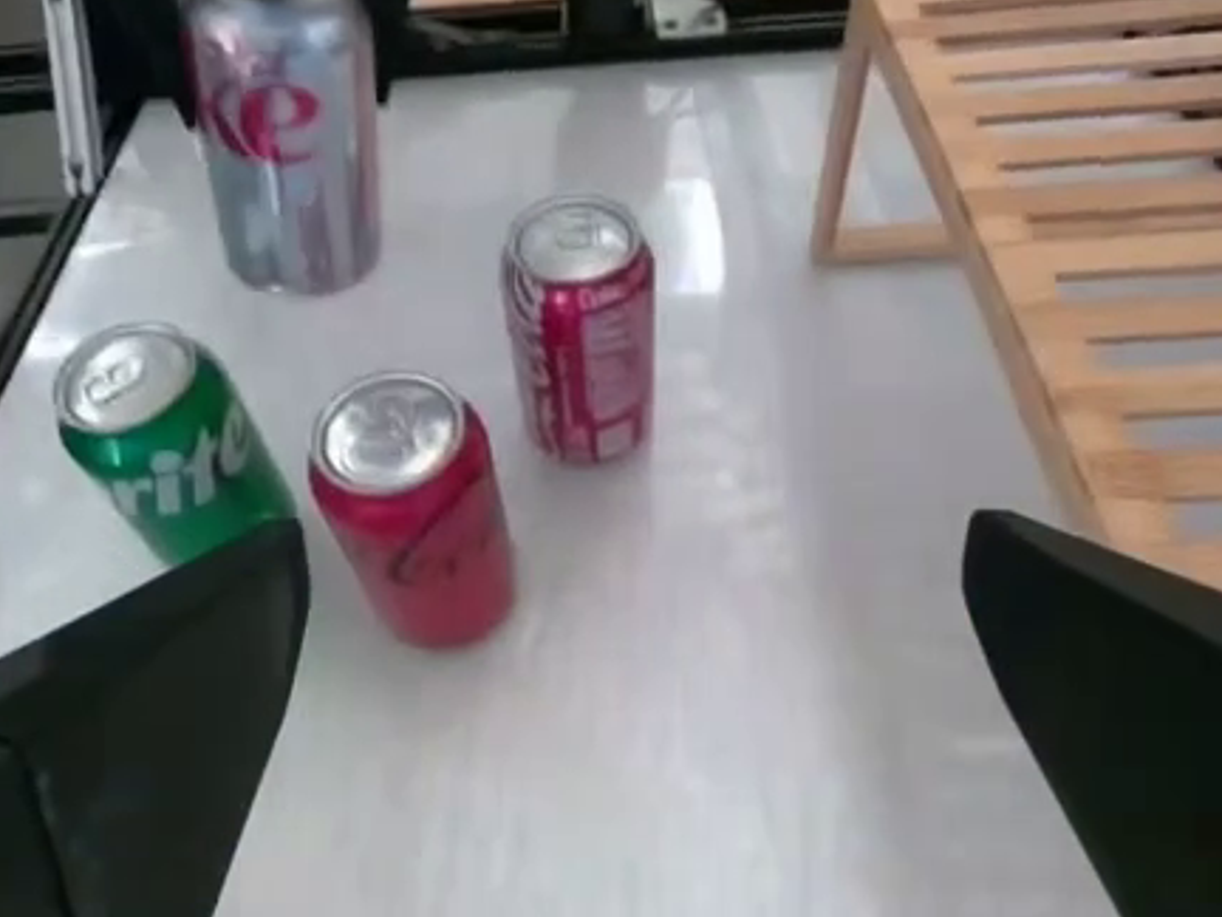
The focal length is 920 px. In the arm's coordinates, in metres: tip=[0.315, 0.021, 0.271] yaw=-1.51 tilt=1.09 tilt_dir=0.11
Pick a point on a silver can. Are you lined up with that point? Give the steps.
Silver can: pixel (281, 114)
Going straight down, the gripper lands: below the image
Error right in the image ≈ -0.110 m
Error up in the image ≈ 0.225 m
Image right, in the arm's axes = (cos(yaw), sin(yaw)) = (cos(-1.51), sin(-1.51)) = (0.061, -0.998)
Image up, in the arm's axes = (-sin(yaw), cos(yaw)) = (0.998, 0.061)
Move = error right × image right + error up × image up = -0.110 × (0.061, -0.998) + 0.225 × (0.998, 0.061) = (0.218, 0.124) m
Target = tip + move = (0.315, 0.021) + (0.218, 0.124) = (0.533, 0.145) m
Length of the move = √(0.218² + 0.124²) = 0.251 m
Lined up (within 0.02 m)? 0.251 ≥ 0.02, so no
